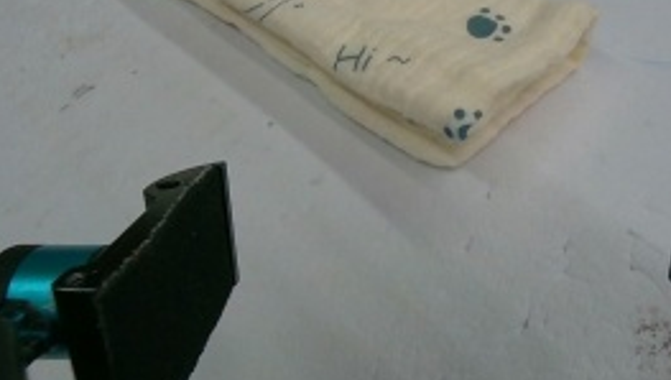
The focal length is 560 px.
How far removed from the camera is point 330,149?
190 millimetres

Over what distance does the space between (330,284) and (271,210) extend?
3.3cm

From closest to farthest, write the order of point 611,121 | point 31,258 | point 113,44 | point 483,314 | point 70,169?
point 31,258 → point 483,314 → point 611,121 → point 70,169 → point 113,44

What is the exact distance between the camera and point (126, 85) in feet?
0.739

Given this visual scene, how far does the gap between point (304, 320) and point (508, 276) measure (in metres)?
0.059

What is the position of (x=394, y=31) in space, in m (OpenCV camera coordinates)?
(0.019, -0.051, 0.176)

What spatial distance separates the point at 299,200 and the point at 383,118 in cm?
3.8

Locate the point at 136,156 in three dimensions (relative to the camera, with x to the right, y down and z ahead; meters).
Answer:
(-0.069, -0.012, 0.204)

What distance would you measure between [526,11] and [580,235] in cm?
8.0

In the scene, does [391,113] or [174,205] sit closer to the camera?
[174,205]

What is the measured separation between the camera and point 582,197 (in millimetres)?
162

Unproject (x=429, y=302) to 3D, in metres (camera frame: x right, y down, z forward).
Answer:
(0.027, 0.031, 0.154)

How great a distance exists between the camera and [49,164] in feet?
0.686

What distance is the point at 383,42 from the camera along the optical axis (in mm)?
173

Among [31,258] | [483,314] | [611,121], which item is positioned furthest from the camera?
[611,121]

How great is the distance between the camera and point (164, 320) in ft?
0.264

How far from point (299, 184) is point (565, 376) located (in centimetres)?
9.7

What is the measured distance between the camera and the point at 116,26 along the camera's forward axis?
247 mm

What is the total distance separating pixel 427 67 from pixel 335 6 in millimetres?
48

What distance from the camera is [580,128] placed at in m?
0.176

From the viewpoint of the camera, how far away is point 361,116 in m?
0.189

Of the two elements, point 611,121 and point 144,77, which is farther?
point 144,77
